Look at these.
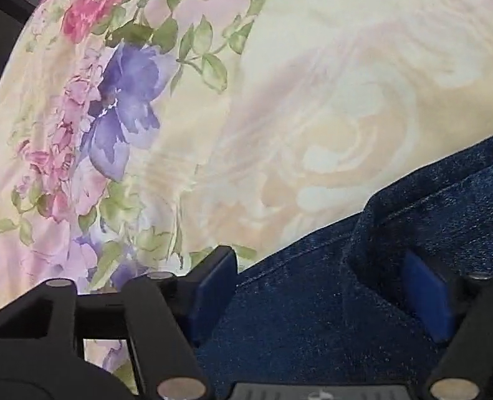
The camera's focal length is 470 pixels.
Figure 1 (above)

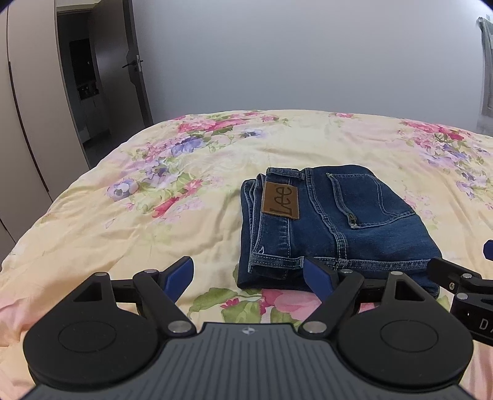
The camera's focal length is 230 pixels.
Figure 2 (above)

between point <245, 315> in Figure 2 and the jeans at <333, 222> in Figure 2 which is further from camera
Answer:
the jeans at <333, 222> in Figure 2
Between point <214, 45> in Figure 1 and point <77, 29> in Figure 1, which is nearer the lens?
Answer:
point <214, 45> in Figure 1
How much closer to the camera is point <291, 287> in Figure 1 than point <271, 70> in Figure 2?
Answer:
1434mm
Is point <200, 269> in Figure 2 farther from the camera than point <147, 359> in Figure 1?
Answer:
yes
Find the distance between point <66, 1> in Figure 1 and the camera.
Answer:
around 520mm
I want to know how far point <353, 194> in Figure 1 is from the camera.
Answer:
around 204mm
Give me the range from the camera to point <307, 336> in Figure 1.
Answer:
around 197mm
